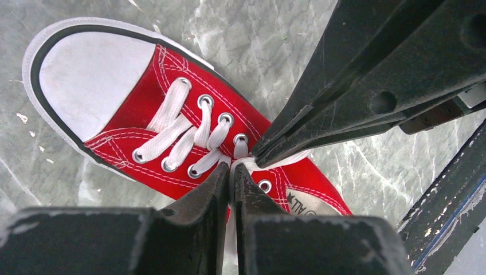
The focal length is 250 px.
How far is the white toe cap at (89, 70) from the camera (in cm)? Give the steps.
True size ≈ 5.0 cm
Opposite edges: (58, 114), (117, 34)
Size in the image = √((117 - 58)² + (114 - 34)²) = 99 px
Depth = focal length · true size / size in the image = 250 · 5.0 / 99 = 12.6 cm
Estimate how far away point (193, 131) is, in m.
0.144
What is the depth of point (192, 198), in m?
0.092
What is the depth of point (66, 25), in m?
0.118
